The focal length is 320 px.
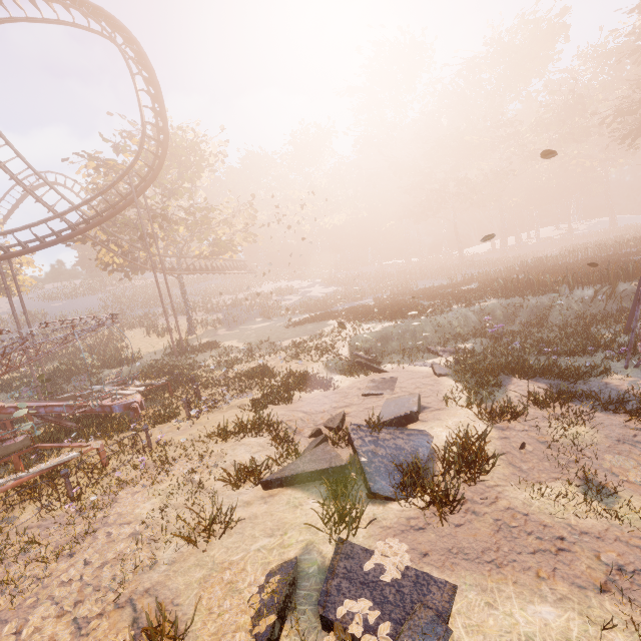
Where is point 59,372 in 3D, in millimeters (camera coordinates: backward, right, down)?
(-22156, -18037, 3566)

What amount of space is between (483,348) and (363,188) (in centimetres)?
5574

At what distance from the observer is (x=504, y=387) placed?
8.98 metres

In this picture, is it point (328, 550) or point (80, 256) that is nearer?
point (328, 550)

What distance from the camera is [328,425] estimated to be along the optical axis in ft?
28.6

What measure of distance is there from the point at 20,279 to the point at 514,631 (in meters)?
49.7

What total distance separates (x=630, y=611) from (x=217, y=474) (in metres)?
6.72

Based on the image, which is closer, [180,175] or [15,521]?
[15,521]

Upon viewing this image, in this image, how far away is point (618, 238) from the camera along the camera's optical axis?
4353cm

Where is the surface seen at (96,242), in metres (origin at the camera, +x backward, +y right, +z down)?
(-26.38, -18.42, -6.39)

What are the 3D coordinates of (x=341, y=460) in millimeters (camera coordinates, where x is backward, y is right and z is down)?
(-6051, 388, 2638)

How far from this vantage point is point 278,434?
7879 millimetres

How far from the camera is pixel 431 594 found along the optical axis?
12.4 ft

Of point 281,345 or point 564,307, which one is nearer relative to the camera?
point 564,307

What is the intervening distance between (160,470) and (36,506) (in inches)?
103

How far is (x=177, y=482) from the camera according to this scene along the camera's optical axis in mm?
6797

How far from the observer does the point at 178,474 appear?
7207 mm

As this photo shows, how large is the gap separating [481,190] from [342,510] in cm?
5735

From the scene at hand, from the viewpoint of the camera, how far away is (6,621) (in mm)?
4289

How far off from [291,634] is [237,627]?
2.34 ft

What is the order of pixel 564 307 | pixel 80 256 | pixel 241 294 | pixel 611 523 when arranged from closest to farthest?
pixel 611 523, pixel 564 307, pixel 241 294, pixel 80 256

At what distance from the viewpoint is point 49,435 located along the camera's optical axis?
433 inches

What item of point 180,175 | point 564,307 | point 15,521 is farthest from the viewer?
point 180,175
